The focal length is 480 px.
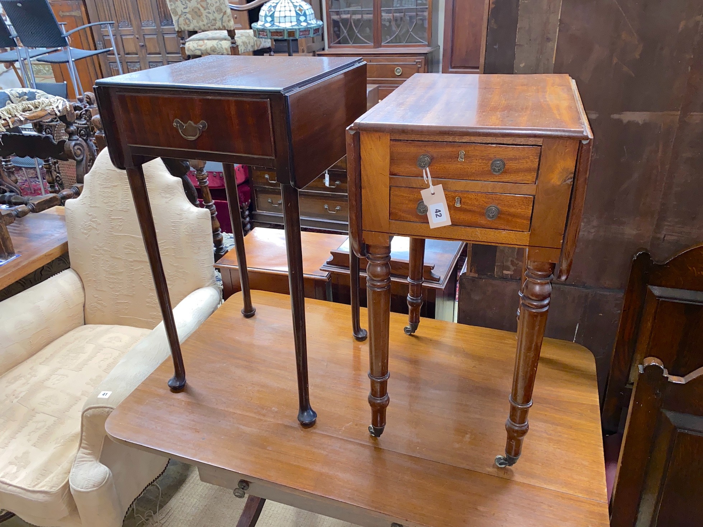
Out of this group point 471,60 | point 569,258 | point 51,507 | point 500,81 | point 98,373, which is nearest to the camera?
point 569,258

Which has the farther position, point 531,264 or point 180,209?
point 180,209

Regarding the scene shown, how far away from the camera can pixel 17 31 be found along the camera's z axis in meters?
3.05

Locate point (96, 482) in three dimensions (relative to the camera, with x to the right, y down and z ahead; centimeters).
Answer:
(-60, 51, 114)

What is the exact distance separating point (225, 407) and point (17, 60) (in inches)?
143

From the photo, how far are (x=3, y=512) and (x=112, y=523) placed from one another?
38cm

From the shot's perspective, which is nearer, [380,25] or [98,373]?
[98,373]

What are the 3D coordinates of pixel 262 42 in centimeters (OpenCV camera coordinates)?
(-71, -177, 387)

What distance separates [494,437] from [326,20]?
3.30 metres

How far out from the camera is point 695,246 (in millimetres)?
1010

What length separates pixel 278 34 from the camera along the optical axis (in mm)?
2461

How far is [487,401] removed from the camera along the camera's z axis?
43.1 inches

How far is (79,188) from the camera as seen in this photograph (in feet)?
6.84

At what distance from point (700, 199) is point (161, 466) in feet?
5.20

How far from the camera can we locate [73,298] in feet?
5.31

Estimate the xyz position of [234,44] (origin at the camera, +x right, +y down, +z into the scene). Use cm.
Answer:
(-85, -158, 351)

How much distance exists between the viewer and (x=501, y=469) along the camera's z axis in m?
0.93

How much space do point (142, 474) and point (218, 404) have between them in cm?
44

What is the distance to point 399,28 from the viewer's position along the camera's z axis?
11.0 ft

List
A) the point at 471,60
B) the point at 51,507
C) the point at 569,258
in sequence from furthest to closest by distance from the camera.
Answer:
1. the point at 471,60
2. the point at 51,507
3. the point at 569,258

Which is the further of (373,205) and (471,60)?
(471,60)

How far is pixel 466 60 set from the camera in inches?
127

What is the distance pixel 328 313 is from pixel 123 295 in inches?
28.4
